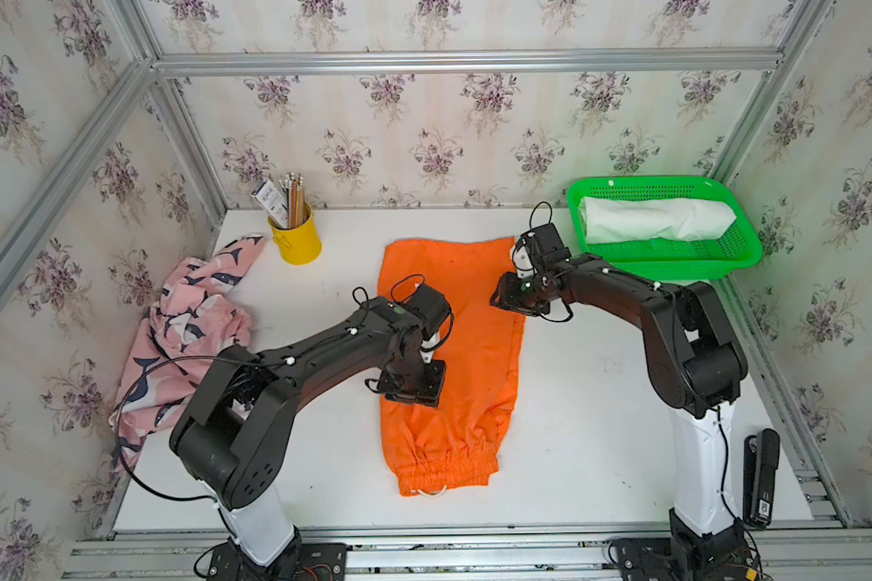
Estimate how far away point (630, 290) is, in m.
0.638
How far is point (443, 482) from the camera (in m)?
0.799
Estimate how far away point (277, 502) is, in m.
0.581
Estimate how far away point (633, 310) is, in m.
0.639
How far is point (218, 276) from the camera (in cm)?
102.6
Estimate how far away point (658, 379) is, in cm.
60.0
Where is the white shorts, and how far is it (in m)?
(601, 220), 1.127 m
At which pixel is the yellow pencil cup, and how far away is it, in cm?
(300, 245), 106.5 cm
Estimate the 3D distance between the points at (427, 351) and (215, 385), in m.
0.352
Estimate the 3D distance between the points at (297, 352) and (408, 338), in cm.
16.1
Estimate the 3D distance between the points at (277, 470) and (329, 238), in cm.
74.7
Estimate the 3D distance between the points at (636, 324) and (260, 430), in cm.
45.2
